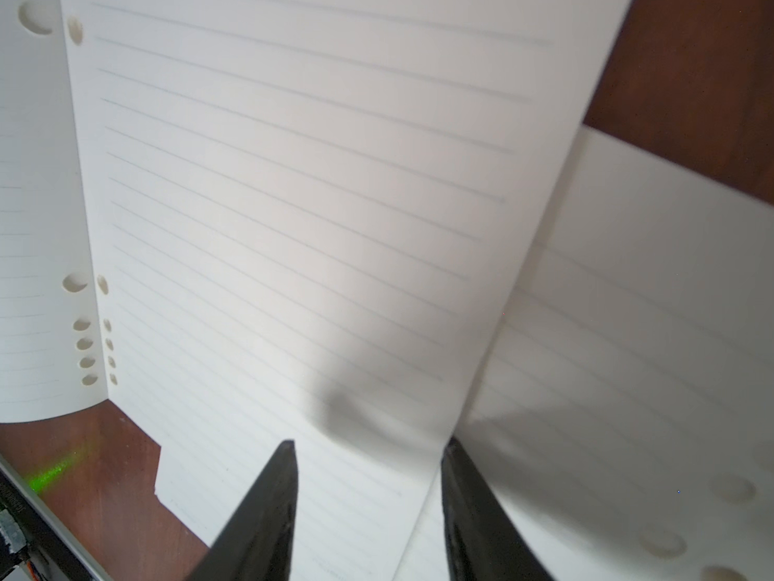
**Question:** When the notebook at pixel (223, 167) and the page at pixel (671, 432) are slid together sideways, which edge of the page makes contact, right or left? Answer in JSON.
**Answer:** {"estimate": "left"}

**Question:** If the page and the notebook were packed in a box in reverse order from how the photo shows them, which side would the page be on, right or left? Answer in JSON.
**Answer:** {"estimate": "left"}

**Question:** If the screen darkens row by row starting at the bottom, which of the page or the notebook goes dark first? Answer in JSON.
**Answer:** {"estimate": "the page"}

